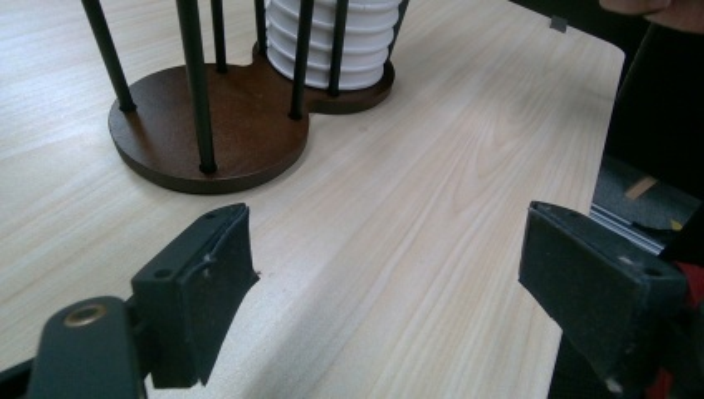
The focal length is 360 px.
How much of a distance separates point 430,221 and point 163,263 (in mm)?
154

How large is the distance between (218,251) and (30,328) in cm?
10.8

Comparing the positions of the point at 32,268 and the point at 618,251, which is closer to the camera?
the point at 618,251

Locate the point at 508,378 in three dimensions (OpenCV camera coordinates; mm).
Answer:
(67, 76, 152)

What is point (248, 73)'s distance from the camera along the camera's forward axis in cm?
23.7

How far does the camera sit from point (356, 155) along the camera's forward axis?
0.22 metres

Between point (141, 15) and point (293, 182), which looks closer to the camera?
point (293, 182)

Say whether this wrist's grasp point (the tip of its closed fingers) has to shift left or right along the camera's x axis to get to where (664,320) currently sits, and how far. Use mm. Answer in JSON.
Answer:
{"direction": "right", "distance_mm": 43}

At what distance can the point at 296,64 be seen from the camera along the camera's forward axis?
7.54 inches

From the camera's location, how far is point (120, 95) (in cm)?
18.6

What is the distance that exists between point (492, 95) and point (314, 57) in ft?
0.54

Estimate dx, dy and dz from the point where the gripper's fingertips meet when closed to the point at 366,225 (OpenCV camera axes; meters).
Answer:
(-0.002, 0.006, 0.077)

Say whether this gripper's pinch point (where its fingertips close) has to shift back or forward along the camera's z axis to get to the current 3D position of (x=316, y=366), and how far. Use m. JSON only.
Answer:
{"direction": "forward", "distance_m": 0.027}

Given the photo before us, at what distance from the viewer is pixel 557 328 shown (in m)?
0.17

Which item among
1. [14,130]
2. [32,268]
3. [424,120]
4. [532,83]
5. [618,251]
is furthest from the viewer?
[532,83]

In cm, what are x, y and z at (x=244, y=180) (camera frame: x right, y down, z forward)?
(-5.5, -1.0, 18.3)

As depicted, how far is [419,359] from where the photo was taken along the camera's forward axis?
15.0 centimetres

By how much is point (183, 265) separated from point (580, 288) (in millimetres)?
79

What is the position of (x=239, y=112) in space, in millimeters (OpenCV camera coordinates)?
(-66, -51, 211)

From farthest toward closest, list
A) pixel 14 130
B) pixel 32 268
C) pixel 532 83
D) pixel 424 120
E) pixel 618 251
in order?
pixel 532 83 → pixel 424 120 → pixel 14 130 → pixel 32 268 → pixel 618 251

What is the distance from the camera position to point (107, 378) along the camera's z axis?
0.158 ft

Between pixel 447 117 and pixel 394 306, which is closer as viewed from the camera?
pixel 394 306

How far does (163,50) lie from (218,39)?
67 mm

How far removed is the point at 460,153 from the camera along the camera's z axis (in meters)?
0.25

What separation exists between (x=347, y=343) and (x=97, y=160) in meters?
0.15

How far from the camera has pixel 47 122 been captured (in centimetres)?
19.2

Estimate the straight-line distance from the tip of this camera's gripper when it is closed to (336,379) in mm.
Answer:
69
